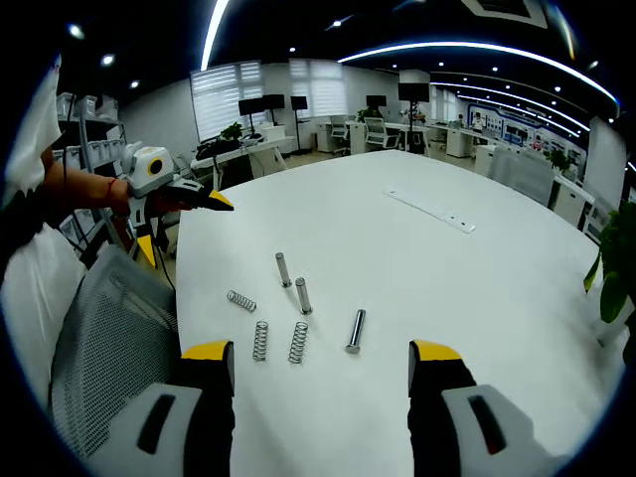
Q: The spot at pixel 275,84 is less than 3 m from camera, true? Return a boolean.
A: false
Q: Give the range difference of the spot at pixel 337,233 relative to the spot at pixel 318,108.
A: about -3.947 m
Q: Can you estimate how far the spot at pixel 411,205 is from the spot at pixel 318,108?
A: about 5.091 m
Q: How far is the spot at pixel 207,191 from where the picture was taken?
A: about 0.300 m
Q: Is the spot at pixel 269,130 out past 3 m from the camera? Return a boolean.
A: false
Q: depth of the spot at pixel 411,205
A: about 0.510 m
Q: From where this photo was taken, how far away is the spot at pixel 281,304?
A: about 0.291 m
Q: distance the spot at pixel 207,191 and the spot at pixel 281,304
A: about 0.219 m
